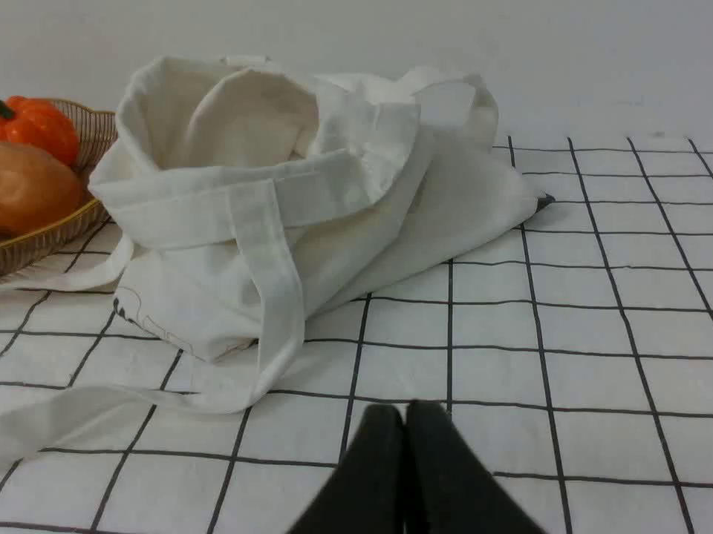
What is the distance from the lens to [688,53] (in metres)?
0.528

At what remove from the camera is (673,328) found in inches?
14.43

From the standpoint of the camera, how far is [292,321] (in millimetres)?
338

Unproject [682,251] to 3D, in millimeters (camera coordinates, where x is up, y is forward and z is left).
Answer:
(10, 425, -209)

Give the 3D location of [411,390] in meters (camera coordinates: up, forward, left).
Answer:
(-0.063, 0.338, -0.028)

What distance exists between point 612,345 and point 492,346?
0.064 meters

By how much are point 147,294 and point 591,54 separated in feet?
1.292

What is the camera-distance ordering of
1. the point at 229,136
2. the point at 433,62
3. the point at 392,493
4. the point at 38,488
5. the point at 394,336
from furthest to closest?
1. the point at 433,62
2. the point at 229,136
3. the point at 394,336
4. the point at 38,488
5. the point at 392,493

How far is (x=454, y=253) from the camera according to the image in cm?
42.6

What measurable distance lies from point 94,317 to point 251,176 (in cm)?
14.0

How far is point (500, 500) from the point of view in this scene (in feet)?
0.267

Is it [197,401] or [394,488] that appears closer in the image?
[394,488]

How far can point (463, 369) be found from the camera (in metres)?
0.349

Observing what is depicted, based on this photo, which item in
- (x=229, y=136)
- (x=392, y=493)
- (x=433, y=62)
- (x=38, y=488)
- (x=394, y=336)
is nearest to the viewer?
(x=392, y=493)

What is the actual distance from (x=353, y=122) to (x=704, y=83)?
0.321 metres

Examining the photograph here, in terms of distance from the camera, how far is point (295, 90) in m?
0.450

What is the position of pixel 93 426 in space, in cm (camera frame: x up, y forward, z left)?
(-7.7, 32.9, 12.6)

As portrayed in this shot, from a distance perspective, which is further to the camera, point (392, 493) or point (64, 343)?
point (64, 343)

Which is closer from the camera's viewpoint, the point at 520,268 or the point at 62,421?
the point at 62,421

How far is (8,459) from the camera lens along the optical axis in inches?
12.36

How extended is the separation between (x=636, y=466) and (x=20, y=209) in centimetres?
37.7

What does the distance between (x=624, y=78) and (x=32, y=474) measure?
50.0 cm

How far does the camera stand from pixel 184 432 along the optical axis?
324 mm
